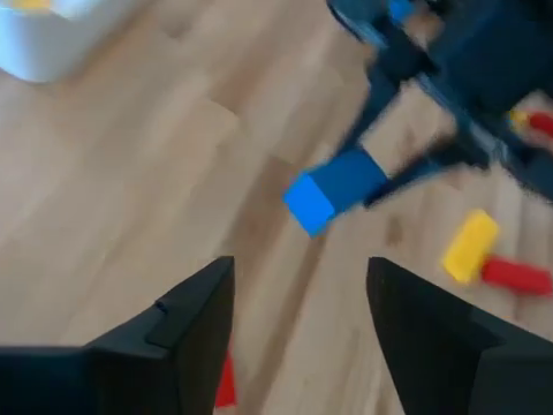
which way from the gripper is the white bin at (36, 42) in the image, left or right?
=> left
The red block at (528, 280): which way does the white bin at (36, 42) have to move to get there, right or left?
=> right
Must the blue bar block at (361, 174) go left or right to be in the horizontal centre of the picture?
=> left
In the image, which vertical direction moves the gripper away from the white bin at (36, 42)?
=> down
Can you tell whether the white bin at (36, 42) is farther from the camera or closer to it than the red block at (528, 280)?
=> closer
